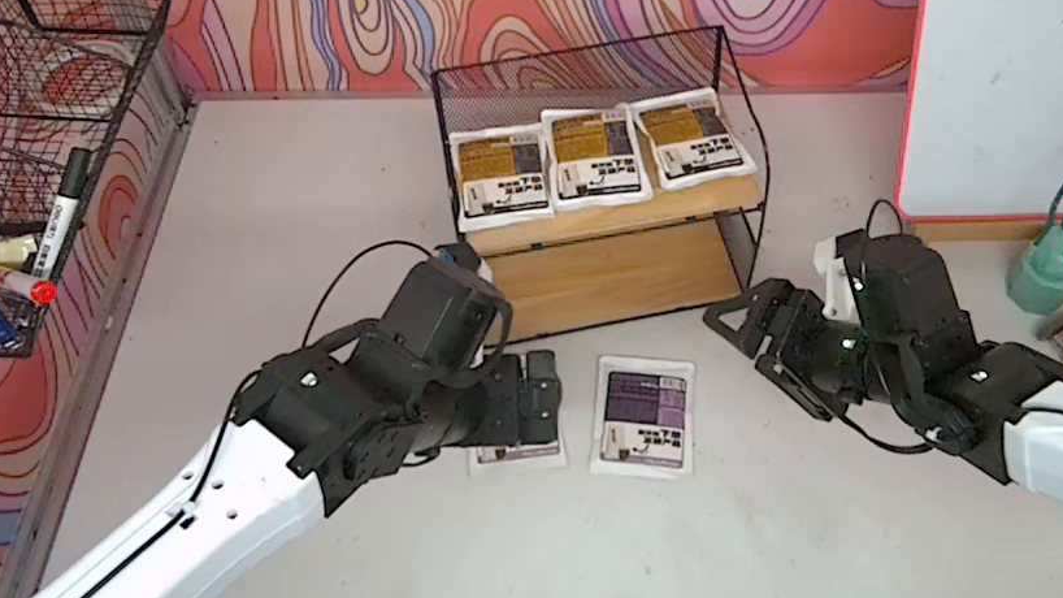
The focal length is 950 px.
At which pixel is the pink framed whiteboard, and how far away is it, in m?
(1029, 46), 0.963 m
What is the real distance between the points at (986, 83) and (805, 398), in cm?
42.1
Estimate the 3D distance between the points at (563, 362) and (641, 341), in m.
0.085
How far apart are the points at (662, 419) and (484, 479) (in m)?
0.181
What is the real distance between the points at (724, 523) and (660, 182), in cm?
32.2
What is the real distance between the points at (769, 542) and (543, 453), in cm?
22.5
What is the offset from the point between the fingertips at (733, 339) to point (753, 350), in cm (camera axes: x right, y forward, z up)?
0.2, -9.0, 0.6
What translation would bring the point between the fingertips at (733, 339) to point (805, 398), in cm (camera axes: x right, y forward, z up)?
4.6, -7.6, -3.5
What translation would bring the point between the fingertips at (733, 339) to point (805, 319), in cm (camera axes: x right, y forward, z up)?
4.2, -9.2, 3.1
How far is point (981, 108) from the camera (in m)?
0.987
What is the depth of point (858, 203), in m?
1.120
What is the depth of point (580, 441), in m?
0.926
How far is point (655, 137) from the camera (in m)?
0.937
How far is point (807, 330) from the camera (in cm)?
75.0
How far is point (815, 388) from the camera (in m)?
0.750
